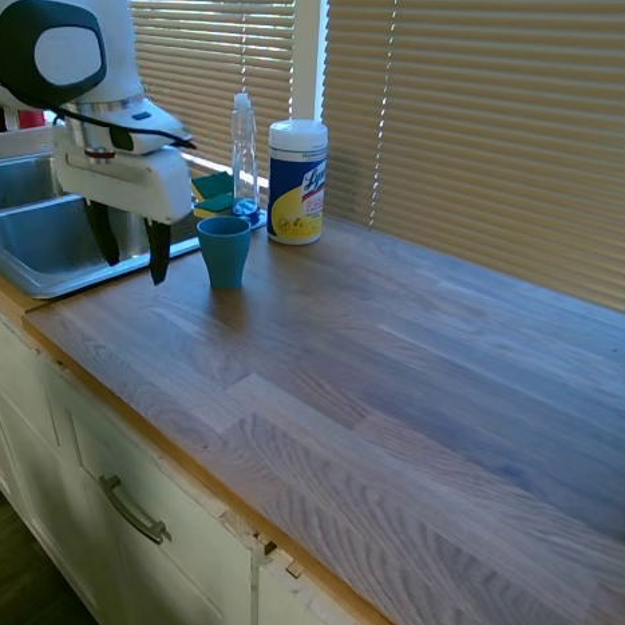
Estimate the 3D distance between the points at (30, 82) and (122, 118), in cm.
11.0
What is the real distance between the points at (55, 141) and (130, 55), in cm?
15.8
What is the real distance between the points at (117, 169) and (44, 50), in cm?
16.3
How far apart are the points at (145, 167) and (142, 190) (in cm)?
3.3
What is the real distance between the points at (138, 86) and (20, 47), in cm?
14.4
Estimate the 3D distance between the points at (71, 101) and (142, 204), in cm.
13.4
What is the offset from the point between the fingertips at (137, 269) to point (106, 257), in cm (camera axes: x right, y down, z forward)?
-4.2, -1.7, 0.8
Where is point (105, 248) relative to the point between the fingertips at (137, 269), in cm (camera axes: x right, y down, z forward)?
-4.2, -2.8, -0.1
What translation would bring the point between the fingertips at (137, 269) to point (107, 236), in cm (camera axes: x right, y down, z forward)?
-3.7, -4.3, -0.6
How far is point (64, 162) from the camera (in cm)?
63.3
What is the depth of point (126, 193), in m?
0.592
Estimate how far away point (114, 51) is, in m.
0.507
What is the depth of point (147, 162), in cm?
53.5
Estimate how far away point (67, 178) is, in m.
0.646
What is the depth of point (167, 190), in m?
0.548
